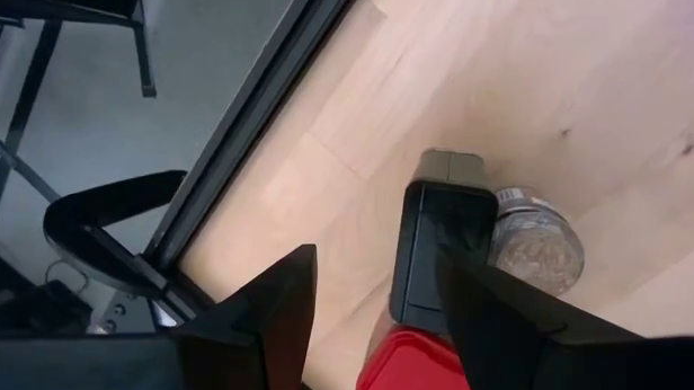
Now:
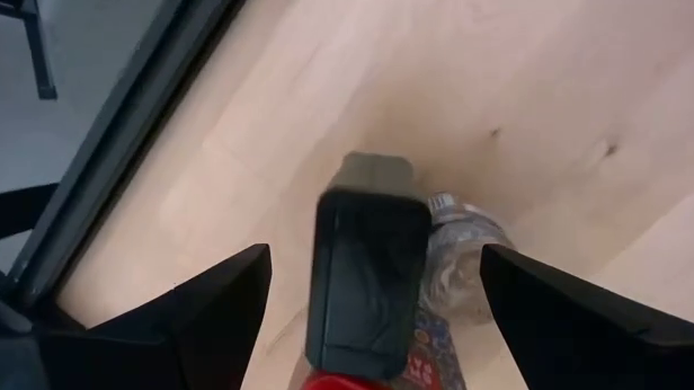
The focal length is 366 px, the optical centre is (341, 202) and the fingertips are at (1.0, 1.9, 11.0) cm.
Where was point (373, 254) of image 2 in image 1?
[449, 234]
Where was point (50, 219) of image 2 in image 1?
[182, 198]
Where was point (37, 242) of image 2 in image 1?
[173, 216]
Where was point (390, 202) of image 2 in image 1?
[464, 193]
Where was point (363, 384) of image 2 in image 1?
[432, 338]
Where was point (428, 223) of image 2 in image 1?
[495, 213]
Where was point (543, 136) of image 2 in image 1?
[615, 136]
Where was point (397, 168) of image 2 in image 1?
[470, 164]
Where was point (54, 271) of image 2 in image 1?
[182, 240]
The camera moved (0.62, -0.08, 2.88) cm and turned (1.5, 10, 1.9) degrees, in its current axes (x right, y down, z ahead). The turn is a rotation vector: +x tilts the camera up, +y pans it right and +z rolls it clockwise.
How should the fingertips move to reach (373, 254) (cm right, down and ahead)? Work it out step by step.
Same point in image 1: (449, 234)
Lens distortion: small
Without the rotation = (449, 234) rotated by (-1.5, -10, -1.9) degrees = (384, 240)
Disparity in y = 240 - 254 = -14 px
Pixels from centre = 240 - 202 = 38 px
Depth = (focal length * move down - pixels from centre * move ahead) / disparity = (366 * (-0.08) - 38 * 2.88) / (-14) = (-29.28 - 109.44) / (-14) = -138.72 / (-14) = 9.9 cm
Right of the camera = (x - centre x) * depth / focal length = (373 - 341) * 9.9 / 366 = 0.9 cm
Down from the camera = (y - centre y) * depth / focal length = (254 - 202) * 9.9 / 366 = 1.4 cm
Offset = (right, down, depth) - fingertips = (0.9, 1.4, 9.9) - (1.0, 1.9, 11.0) = (-0.1, -0.5, -1.1) cm
Between the fingers? yes
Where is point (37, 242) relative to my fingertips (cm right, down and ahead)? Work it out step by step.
Same point in image 1: (173, 216)
Lens distortion: small
Without the rotation = (173, 216) rotated by (-1.5, -10, -1.9) degrees = (88, 235)
Disparity in x = 88 - 37 = 51 px
Pixels from centre = 88 - 341 = -253 px
Depth = (focal length * move right - pixels from centre * move ahead) / disparity = (366 * 0.62 - (-253) * 2.88) / 51 = (226.92 - (-728.64)) / 51 = 955.56 / 51 = 18.7 cm
Right of the camera ≈ -15.7 cm
Down from the camera ≈ 2.1 cm
Offset = (right, down, depth) - fingertips = (-15.7, 2.1, 18.7) - (1.0, 1.9, 11.0) = (-16.7, 0.2, 7.7) cm
Between the fingers? no
